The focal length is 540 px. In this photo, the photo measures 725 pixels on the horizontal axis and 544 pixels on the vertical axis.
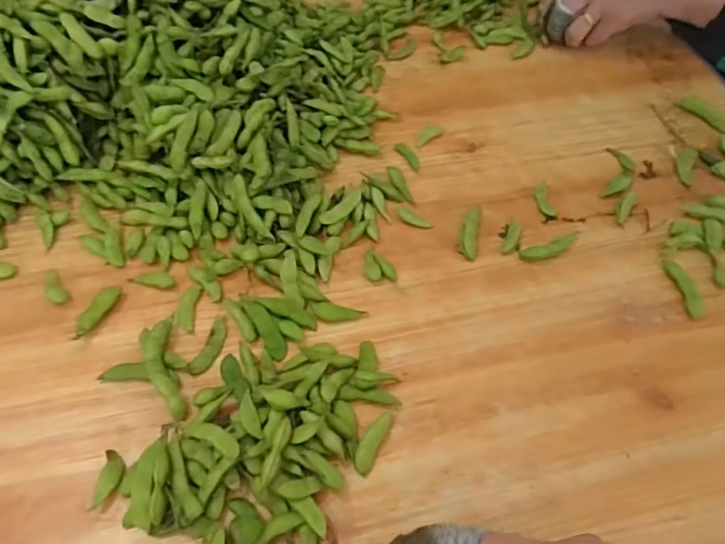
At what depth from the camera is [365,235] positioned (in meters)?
0.431

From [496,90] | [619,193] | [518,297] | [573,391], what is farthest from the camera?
[496,90]

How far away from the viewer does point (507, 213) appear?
1.490 feet

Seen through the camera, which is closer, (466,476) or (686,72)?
(466,476)

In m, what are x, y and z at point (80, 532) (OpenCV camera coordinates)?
(-0.160, 0.148, 0.299)

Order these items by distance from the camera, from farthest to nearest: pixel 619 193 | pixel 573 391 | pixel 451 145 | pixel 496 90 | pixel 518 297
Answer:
pixel 496 90
pixel 451 145
pixel 619 193
pixel 518 297
pixel 573 391

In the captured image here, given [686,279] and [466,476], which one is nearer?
[466,476]

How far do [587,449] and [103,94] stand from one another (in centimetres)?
47.0

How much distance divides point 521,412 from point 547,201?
0.658ft

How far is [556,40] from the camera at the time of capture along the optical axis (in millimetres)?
608

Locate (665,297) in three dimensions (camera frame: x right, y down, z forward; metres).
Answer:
(0.231, 0.020, 0.402)

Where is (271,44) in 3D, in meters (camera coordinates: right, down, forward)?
(-0.081, -0.203, 0.496)

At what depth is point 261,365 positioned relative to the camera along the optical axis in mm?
357

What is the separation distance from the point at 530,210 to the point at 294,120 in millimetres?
215

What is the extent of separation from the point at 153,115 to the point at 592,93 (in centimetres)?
43.6

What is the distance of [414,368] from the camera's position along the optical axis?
36.3 centimetres

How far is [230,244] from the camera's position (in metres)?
0.428

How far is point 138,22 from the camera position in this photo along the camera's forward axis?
467 millimetres

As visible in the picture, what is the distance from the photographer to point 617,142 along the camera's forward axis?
516 mm

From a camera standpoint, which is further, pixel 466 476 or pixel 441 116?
pixel 441 116

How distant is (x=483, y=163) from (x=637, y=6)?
0.859ft

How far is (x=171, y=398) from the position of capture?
336 mm

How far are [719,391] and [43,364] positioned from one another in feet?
1.499
